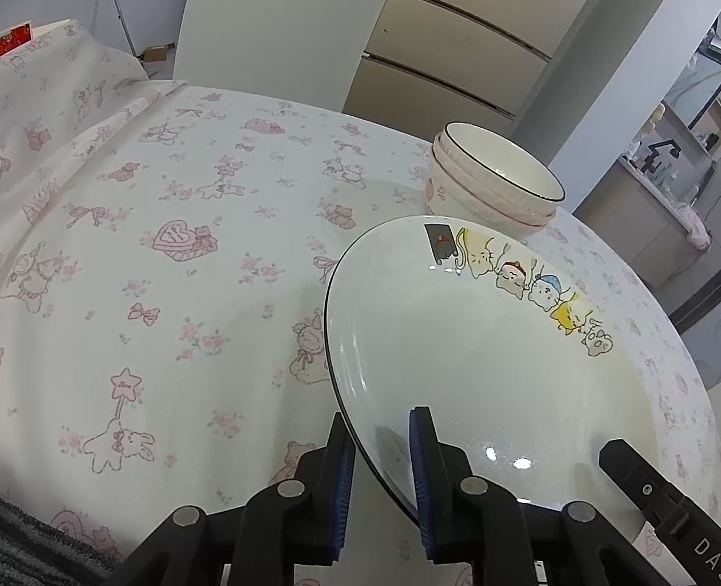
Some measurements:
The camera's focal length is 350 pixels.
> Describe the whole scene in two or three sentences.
A black gripper holds or reaches for a white plate decorated with cartoon animals, tilted over a table covered in a white cloth with pink bows, hearts and animals. A small stack of bowls sits behind the plate. In the background are pale panels with drawer-like fronts and, at the right, a counter with assorted items.
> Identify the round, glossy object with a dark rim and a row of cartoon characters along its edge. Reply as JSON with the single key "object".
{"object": "plate"}
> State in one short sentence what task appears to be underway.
A gripper seems to be picking up or putting down a plate on a cloth-covered table.
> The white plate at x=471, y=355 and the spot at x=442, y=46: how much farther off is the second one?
662 mm
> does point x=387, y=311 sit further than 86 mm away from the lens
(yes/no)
yes
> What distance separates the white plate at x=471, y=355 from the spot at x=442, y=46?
1040 mm
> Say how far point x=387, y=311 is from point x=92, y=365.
158 mm
